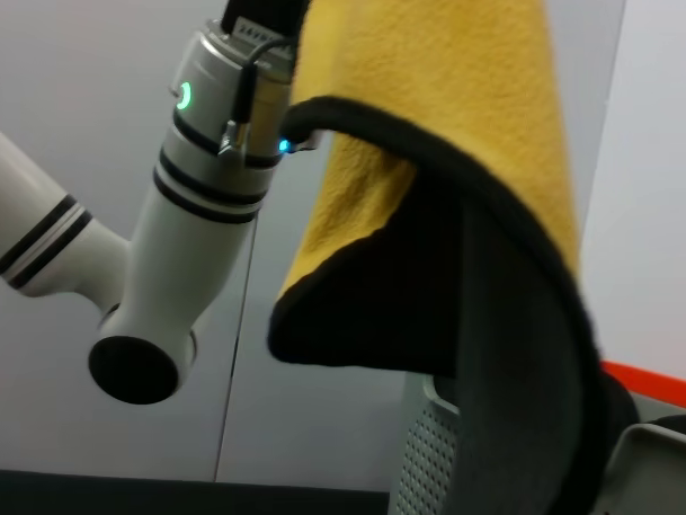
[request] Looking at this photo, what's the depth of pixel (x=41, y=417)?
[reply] 70.6 centimeters.
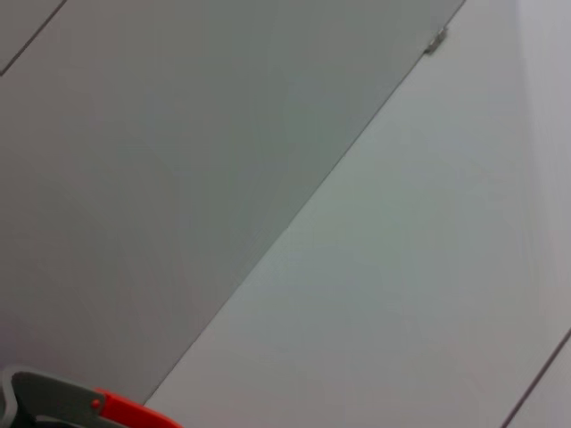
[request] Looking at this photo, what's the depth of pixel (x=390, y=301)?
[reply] 64.3 centimeters.
